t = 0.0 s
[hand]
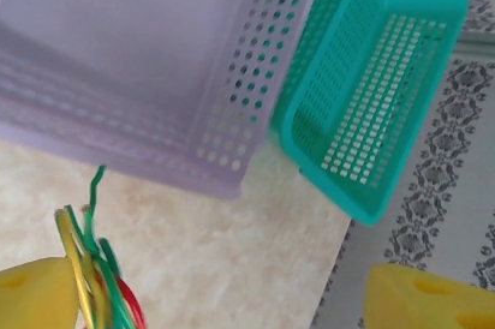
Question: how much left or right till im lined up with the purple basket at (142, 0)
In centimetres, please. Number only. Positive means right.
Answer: -6.8

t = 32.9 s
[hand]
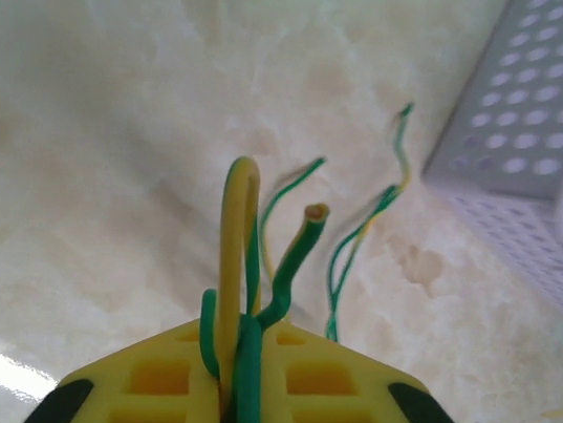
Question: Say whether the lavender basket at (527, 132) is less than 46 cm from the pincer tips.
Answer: yep

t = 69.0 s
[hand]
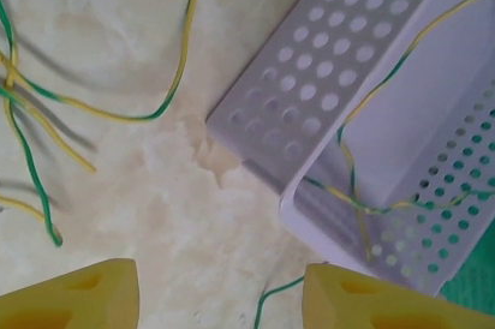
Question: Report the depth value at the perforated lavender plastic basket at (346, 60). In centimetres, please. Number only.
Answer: 22.3

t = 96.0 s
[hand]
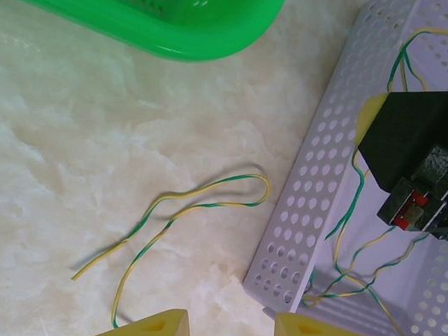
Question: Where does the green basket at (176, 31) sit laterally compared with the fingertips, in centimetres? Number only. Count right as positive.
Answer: -2.8

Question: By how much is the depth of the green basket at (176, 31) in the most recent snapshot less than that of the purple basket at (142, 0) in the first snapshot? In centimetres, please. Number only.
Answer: 24.1

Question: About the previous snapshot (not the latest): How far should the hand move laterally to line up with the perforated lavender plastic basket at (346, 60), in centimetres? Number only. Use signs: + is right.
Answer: 5.9

